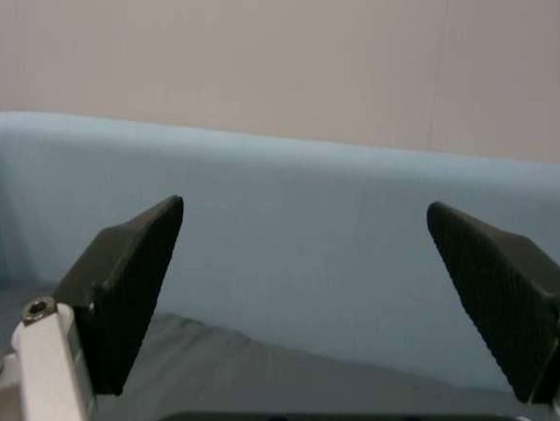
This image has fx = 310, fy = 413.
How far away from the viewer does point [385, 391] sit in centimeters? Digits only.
63.8
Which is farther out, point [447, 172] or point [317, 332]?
point [317, 332]
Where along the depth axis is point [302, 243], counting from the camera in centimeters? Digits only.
71.5
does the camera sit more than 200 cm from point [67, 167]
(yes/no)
No
